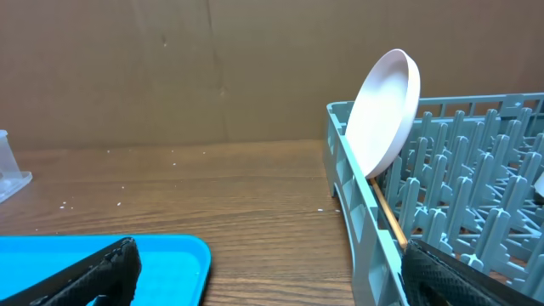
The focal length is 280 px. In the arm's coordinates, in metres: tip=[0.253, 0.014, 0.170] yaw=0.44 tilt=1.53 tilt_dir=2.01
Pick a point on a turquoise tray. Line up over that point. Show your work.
Turquoise tray: at (174, 254)
Where the gripper would land: below the image
Error right in the image ≈ -0.133 m
Error up in the image ≈ 0.180 m
Image right, in the arm's axes = (cos(yaw), sin(yaw)) = (cos(0.44), sin(0.44)) = (0.905, 0.426)
Image up, in the arm's axes = (-sin(yaw), cos(yaw)) = (-0.426, 0.905)
Move = error right · image right + error up · image up = -0.133 · (0.905, 0.426) + 0.180 · (-0.426, 0.905) = (-0.197, 0.106) m
Target = tip + move = (0.253, 0.014) + (-0.197, 0.106) = (0.056, 0.120) m
Distance to move = √((-0.197)² + 0.106²) = 0.224 m
Lined up to begin with (within 0.02 m)? 0.224 ≥ 0.02, so no
